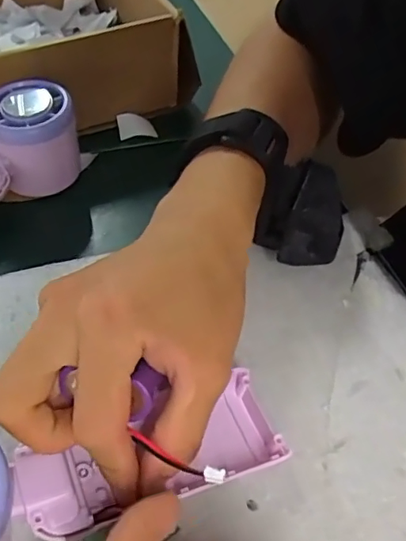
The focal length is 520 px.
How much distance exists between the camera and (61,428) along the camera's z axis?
0.187 metres

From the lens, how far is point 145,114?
0.398 meters

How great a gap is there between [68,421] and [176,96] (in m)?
0.280

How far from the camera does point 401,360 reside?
10.33 inches

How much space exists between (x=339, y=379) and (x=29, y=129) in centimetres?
21.6

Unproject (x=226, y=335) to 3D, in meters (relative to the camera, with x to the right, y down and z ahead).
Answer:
(0.008, 0.025, 0.208)

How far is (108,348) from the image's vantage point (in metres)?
0.175

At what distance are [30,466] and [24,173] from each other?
0.191 m

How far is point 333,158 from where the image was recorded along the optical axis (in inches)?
14.79

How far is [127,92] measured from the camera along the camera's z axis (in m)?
0.375

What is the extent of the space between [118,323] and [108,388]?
0.074ft

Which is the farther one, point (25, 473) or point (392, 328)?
point (392, 328)

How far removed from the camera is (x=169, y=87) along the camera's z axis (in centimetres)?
38.8

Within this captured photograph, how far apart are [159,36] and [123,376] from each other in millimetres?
264

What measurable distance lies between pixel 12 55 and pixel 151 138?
113mm

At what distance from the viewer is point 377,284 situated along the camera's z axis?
295 mm

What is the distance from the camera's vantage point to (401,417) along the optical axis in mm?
243

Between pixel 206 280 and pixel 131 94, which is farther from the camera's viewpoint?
pixel 131 94

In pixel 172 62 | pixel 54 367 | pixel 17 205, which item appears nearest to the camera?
pixel 54 367

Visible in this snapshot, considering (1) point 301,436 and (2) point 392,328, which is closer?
(1) point 301,436

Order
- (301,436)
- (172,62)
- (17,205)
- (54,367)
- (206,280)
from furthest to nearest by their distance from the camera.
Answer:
(172,62), (17,205), (301,436), (206,280), (54,367)

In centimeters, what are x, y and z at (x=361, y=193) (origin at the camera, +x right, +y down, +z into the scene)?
(11.0, -5.5, 39.0)

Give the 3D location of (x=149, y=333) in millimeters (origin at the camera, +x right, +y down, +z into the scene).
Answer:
(-20, 22, 183)
